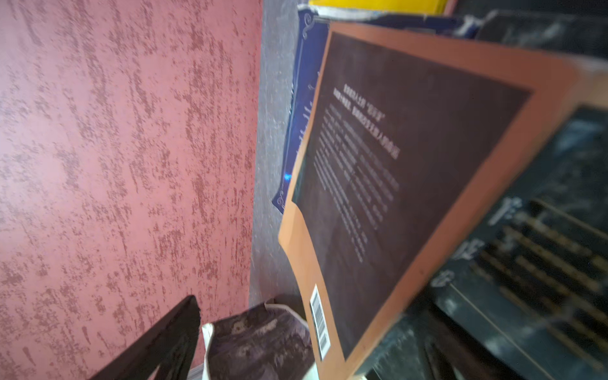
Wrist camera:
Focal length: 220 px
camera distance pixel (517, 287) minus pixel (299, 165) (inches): -4.1
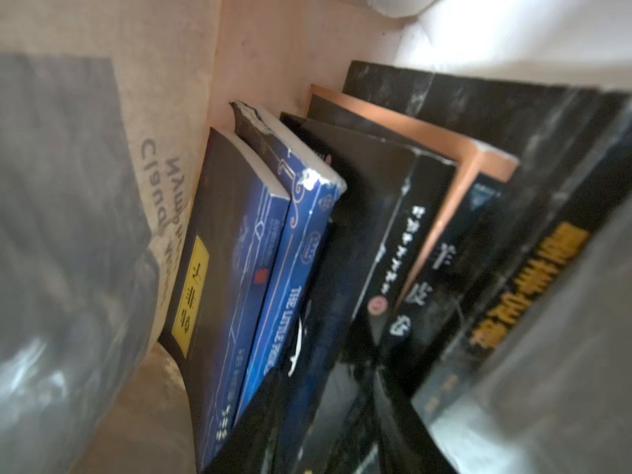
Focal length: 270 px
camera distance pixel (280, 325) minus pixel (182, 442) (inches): -3.2
